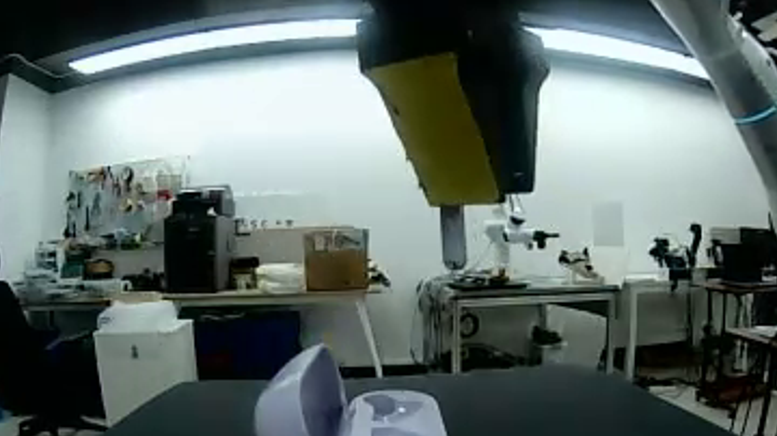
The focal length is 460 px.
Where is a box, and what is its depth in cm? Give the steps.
Location: (335, 249)
Edge pixels: (336, 227), (336, 290)
Size in pixels = 290 - 227 = 63 px
Real size ~ 34.5 cm
Distance from the camera = focal length * real size / size in pixels = 460 * 34.5 / 63 = 251.9 cm
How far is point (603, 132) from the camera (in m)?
3.19
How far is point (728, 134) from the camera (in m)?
3.27
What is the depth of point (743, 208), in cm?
328.1
